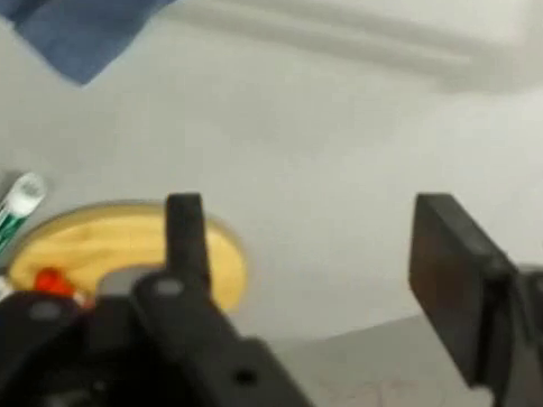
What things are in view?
A blue cloth, a round yellowish wooden-looking object, a small red item, a green and white item, and black gripper fingers on a pale surface.

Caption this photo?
A black gripper reaches over a pale tabletop with a few household items at the left.

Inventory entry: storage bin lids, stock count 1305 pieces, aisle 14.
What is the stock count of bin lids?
The stock count is 1305 pieces.

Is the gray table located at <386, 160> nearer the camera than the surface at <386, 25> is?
no

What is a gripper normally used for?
Grasping and holding objects

